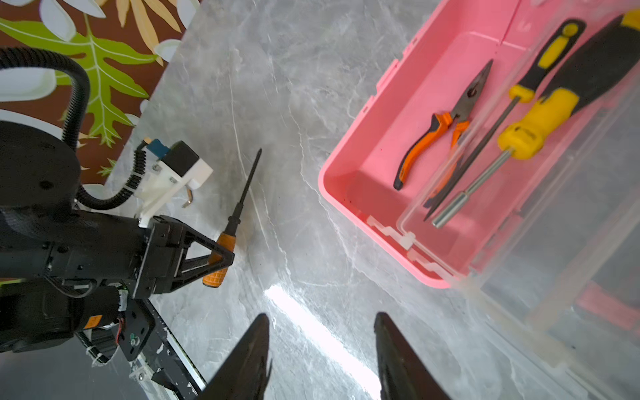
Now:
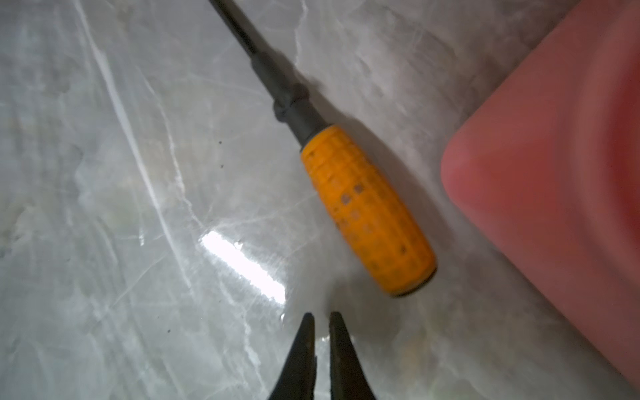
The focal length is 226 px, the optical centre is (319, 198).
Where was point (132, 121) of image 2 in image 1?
[254, 194]
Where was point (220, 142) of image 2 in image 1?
[279, 197]
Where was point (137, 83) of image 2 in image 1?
[256, 182]
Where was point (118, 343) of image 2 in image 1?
[243, 271]
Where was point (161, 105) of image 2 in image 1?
[262, 188]
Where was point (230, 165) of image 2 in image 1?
[281, 203]
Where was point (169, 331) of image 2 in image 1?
[260, 265]
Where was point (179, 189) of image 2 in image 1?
[266, 213]
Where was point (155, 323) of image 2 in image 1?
[256, 262]
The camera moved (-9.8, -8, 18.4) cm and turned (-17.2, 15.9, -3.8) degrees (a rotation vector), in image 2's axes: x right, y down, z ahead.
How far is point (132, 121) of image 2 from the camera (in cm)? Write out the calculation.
Same point in image 1: (254, 194)
Lens distortion: small
With the camera's turn undone = (254, 194) rotated by (17.2, -15.9, 3.8) degrees = (174, 110)
Disparity in x = 174 - 132 = 42 px
Pixels from centre = 174 - 319 = -145 px
Depth = (focal length * move right - pixels from centre * move ahead) / disparity = (226 * (-9.8) - (-145) * 18.4) / 42 = (-2214.8 - (-2668)) / 42 = 453.2 / 42 = 10.8 cm
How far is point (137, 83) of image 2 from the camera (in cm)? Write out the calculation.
Same point in image 1: (256, 182)
Lens distortion: small, but non-square pixels can throw off triangulation
Estimated depth: about 11.2 cm
